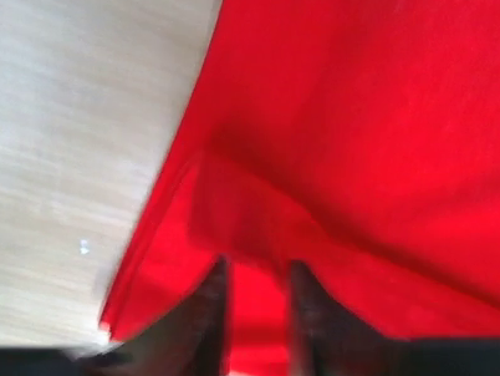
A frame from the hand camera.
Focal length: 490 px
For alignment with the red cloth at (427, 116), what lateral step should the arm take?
5.9 cm right.
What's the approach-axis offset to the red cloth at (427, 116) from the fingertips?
5.3 cm.
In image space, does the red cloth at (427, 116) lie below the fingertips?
No.
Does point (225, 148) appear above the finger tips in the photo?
Yes.
